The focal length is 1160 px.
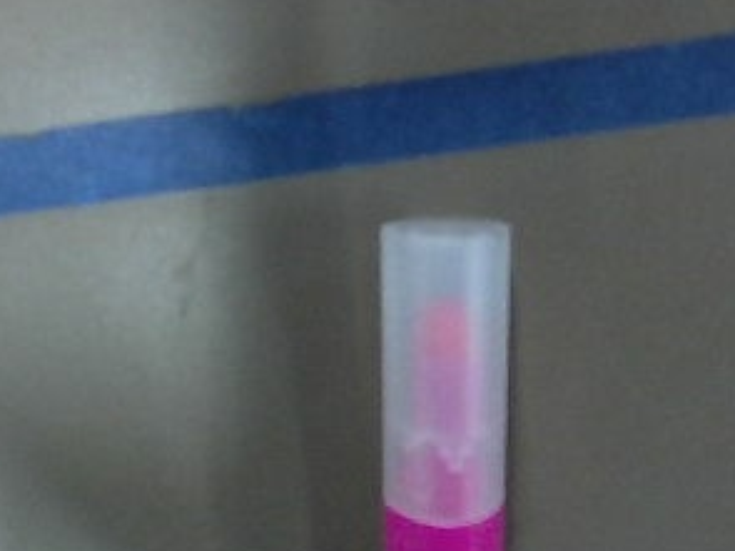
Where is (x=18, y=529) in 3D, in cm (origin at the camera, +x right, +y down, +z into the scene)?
(-4.9, 3.6, 16.1)

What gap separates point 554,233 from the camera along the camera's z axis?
15.3 centimetres

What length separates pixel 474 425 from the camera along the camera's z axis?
0.461 ft

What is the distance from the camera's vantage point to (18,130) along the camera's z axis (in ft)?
0.493

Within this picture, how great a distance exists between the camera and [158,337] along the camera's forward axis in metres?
0.155

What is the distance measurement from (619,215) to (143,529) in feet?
0.256

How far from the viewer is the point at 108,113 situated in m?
0.150

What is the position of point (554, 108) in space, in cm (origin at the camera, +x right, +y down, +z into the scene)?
(2.4, -2.1, 15.0)

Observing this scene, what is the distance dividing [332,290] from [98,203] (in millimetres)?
33

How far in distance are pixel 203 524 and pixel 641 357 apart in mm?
65

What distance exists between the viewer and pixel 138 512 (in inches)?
6.28

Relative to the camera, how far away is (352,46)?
147 millimetres

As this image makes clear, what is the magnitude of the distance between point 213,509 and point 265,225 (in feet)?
0.133

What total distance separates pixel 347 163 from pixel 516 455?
4.7 cm

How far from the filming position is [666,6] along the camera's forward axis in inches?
5.78

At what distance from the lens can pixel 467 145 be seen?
15.0 centimetres

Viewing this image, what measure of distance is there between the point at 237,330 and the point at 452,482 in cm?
3.6

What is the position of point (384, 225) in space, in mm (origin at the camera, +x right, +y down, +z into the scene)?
(2, -6, 149)
